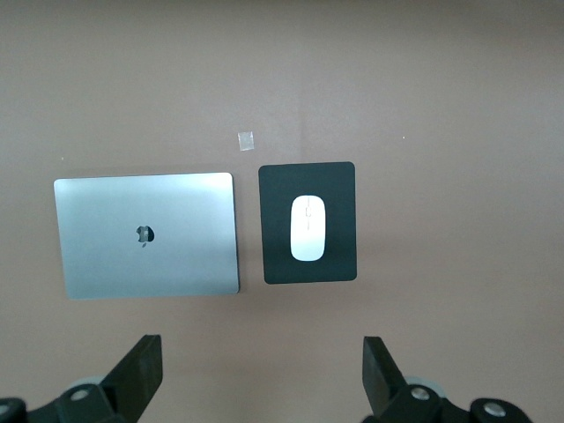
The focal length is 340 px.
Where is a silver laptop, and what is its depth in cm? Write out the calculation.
Location: (139, 235)
Endpoints: (60, 239), (234, 232)
Span in the image = √((234 - 60)² + (239 - 232)²) = 174 px
True span ≈ 30.5 cm
Depth = focal length × true span / span in the image = 340 × 30.5 / 174 = 59.6 cm
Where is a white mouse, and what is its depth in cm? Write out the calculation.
Location: (308, 207)
Endpoints: (308, 196), (308, 261)
Span in the image = 261 - 196 = 65 px
True span ≈ 11.4 cm
Depth = focal length × true span / span in the image = 340 × 11.4 / 65 = 59.6 cm
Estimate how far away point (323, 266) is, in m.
0.60
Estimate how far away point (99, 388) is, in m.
0.11
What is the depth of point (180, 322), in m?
0.61
